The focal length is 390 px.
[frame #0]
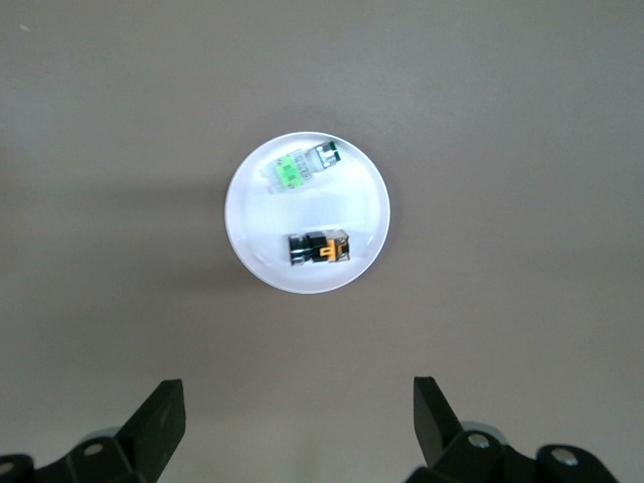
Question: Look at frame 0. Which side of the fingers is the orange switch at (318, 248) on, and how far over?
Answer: 0.7 centimeters to the right

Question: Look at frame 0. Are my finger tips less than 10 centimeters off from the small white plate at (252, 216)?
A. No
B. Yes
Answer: A. No

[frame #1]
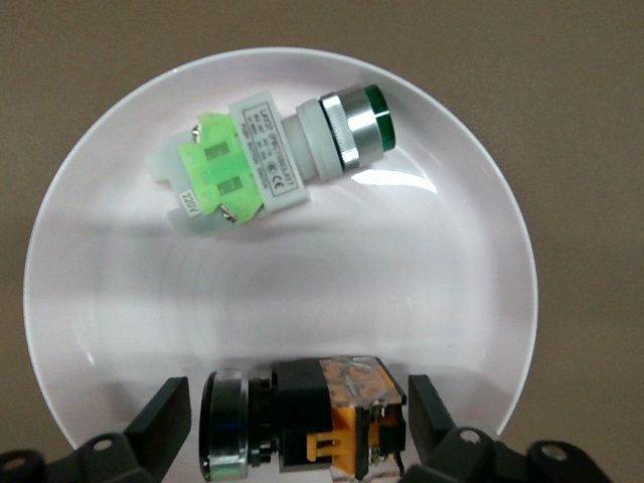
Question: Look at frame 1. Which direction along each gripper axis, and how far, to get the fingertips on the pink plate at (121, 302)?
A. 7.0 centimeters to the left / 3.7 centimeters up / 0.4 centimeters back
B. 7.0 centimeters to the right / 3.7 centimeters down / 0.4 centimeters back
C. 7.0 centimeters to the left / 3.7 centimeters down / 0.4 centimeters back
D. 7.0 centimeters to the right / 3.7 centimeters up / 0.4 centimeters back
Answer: A. 7.0 centimeters to the left / 3.7 centimeters up / 0.4 centimeters back

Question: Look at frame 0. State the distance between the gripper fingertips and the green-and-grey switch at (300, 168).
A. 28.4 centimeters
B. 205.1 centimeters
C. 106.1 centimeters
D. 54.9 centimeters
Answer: A. 28.4 centimeters

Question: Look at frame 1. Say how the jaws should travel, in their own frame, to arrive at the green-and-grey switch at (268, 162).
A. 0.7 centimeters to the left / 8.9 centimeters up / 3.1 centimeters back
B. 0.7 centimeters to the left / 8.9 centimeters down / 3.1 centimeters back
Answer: A. 0.7 centimeters to the left / 8.9 centimeters up / 3.1 centimeters back

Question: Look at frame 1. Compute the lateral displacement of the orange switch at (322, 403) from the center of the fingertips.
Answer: 1.0 centimeters to the right

